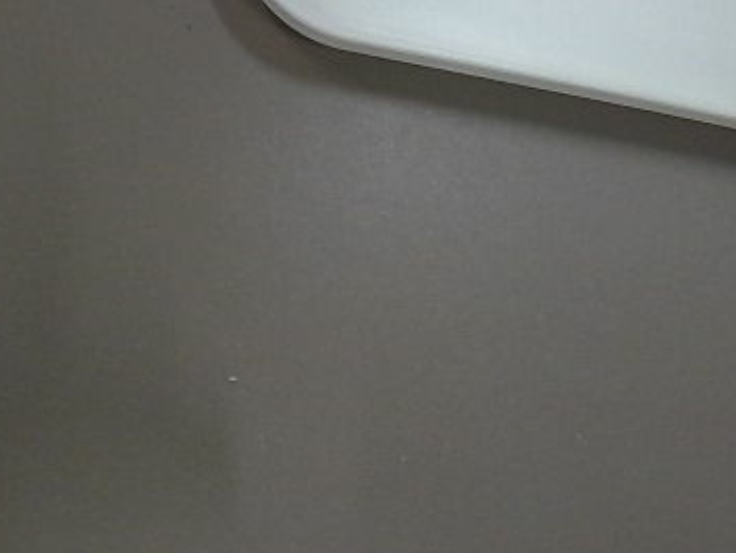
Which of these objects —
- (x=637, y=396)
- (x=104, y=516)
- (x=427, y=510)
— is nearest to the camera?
(x=104, y=516)

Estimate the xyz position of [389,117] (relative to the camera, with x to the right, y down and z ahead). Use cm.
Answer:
(0.6, -4.6, 27.9)

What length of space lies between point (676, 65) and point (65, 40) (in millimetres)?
193

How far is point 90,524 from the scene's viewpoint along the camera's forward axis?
0.223 metres

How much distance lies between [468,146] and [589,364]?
71 millimetres

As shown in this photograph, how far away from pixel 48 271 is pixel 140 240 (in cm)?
2.4

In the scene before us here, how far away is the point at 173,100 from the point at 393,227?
0.070 meters

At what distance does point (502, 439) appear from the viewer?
264 millimetres

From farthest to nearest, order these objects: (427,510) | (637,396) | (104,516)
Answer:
(637,396), (427,510), (104,516)

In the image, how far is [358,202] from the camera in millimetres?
268

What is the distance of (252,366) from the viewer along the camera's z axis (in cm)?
24.6

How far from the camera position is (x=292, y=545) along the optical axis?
23.8 cm

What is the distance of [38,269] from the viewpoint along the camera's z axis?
0.234m

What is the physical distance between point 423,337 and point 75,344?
9.1cm

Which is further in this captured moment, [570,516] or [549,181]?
[549,181]

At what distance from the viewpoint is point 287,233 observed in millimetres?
259

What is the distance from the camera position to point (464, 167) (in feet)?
0.928

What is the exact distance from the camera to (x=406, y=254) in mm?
269

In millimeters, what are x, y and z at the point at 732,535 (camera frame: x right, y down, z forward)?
(100, 71, 279)

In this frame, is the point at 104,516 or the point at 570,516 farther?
the point at 570,516

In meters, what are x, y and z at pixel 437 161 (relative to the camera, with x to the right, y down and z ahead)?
(0.020, -0.033, 0.280)

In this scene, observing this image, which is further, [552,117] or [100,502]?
[552,117]

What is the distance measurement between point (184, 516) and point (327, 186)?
0.095 metres
